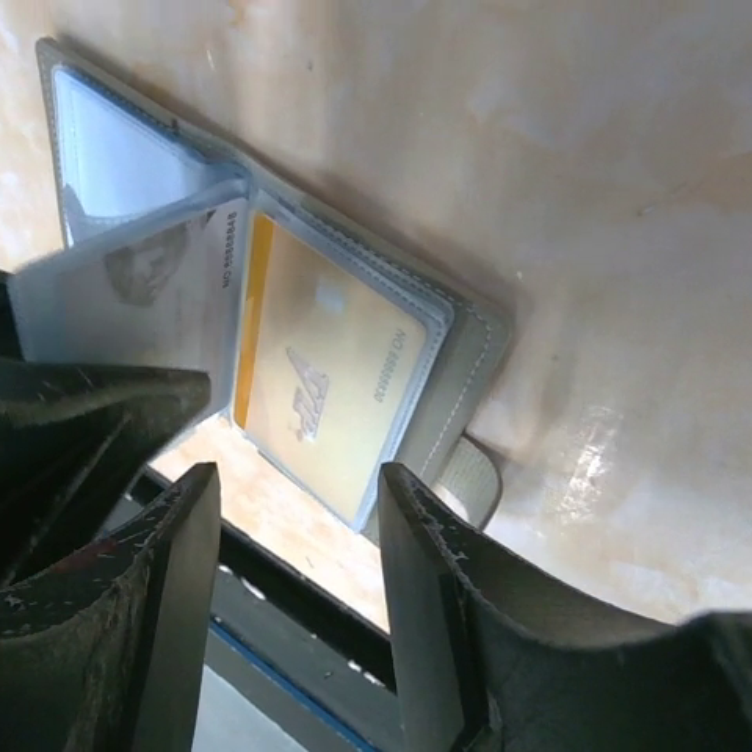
[request] How far must the arm move sideways so the gripper is aligned with the card holder at (347,348)?
[reply] right by 12 mm
[request] Would the hand remain short of the card holder at (347,348) following a 20 mm forward move along its axis? (yes/no)
[reply] yes
